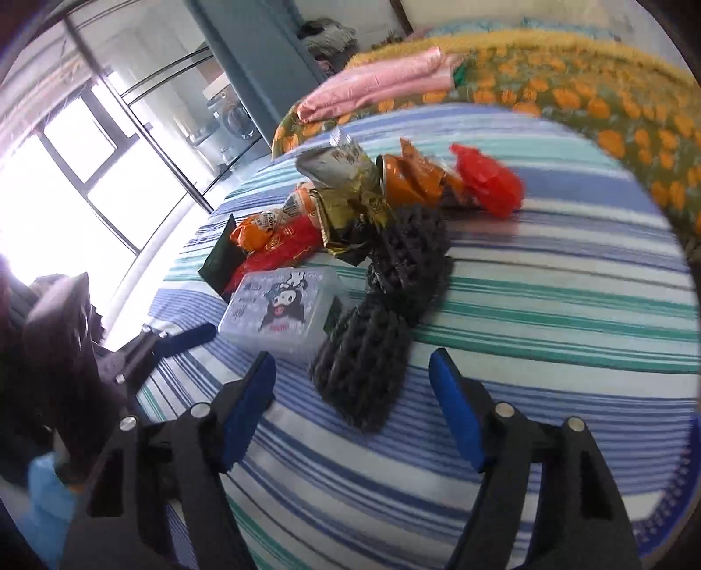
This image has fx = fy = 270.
Who's closer to the camera, pixel <350, 166> or pixel <373, 340>?
The closer one is pixel <373, 340>.
Camera-to-pixel <428, 201> range?
Looks like 0.180 m.
the depth at pixel <135, 227>?
Roughly 2.257 m from the viewpoint.
Is the gap between the camera and pixel <359, 250> smaller than 0.07 m? Yes or no?
no
More than 0.2 m between the camera and pixel <214, 224>? Yes or no?
yes
How far is it from pixel <350, 166> over to pixel <428, 201>?
My estimate is 0.065 m.
I'd like to know the distance between pixel <359, 250> and pixel <214, 224>.
0.376 m
